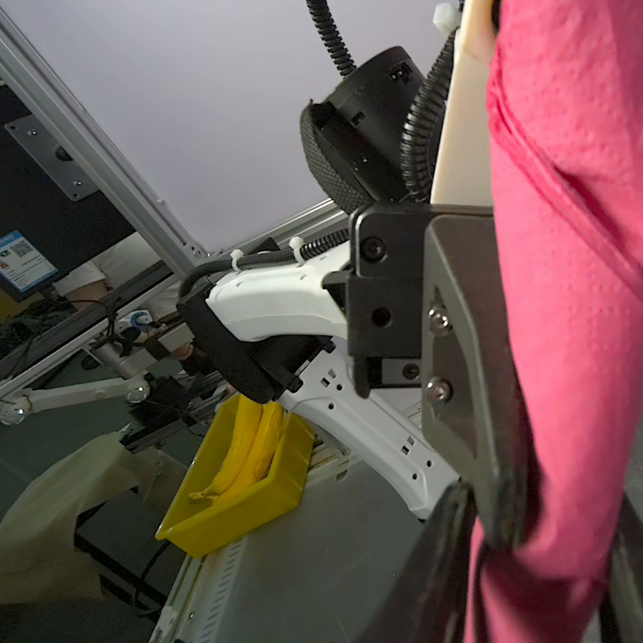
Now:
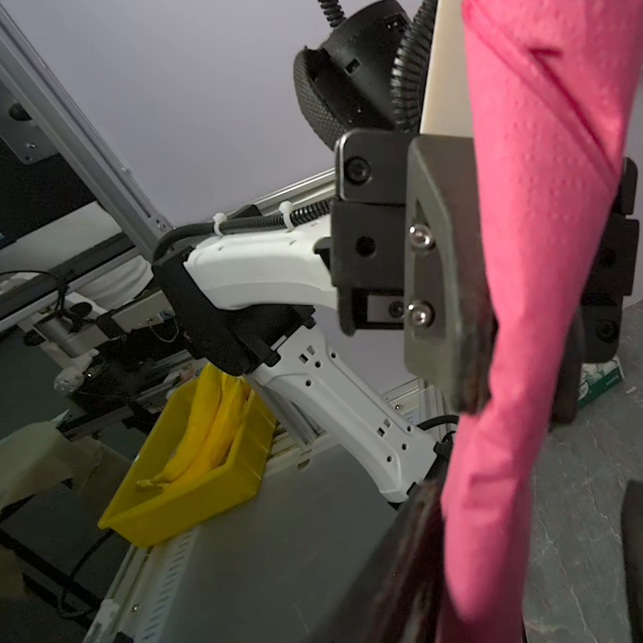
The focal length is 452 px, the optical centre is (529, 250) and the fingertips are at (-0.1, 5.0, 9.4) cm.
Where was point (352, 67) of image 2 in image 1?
[358, 119]
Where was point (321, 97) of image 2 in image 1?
[325, 148]
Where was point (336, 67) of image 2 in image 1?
[342, 118]
